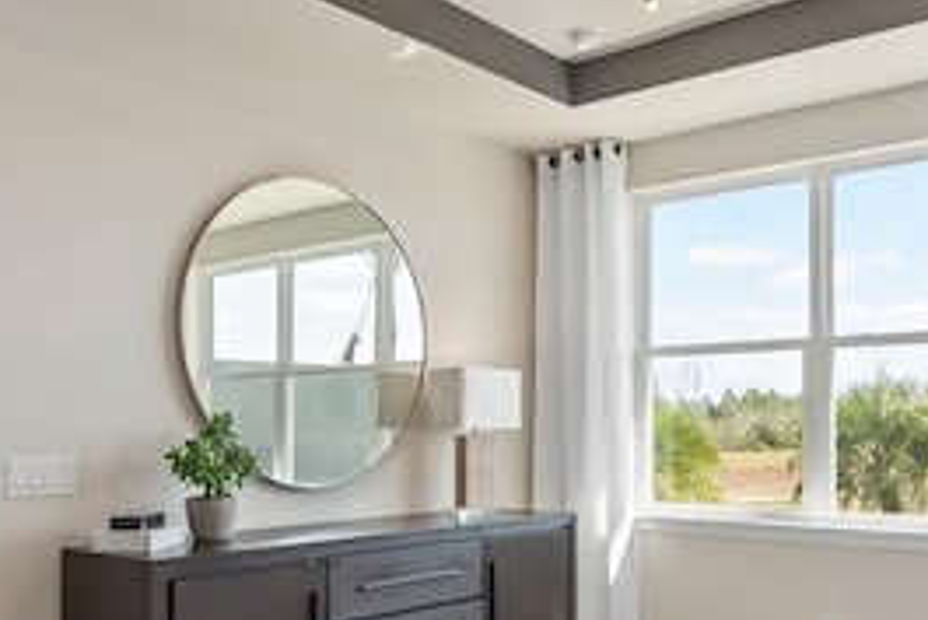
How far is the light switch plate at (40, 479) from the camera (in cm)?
319.1
